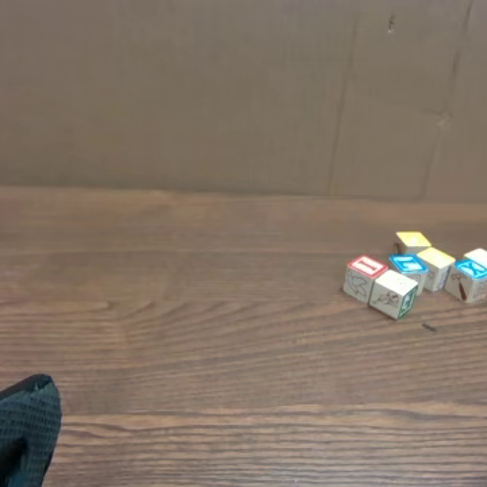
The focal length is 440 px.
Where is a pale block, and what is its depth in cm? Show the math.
Position in the image: (392, 296)
Opposite edges: (373, 285), (411, 302)
Size in pixels = sqrt((411 - 373)^2 + (302 - 285)^2) = 42 px
Actual size ≈ 3.7 cm
Distance = focal length * actual size / size in pixels = 440 * 3.7 / 42 = 38.8 cm
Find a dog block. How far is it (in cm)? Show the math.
Position in the image: (467, 284)
Opposite edges: (460, 298), (477, 264)
Size in pixels = sqrt((477 - 460)^2 + (298 - 264)^2) = 38 px
Actual size ≈ 3.8 cm
Distance = focal length * actual size / size in pixels = 440 * 3.8 / 38 = 44.0 cm
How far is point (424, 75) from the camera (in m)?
0.576
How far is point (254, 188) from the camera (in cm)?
62.8
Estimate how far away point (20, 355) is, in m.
0.323
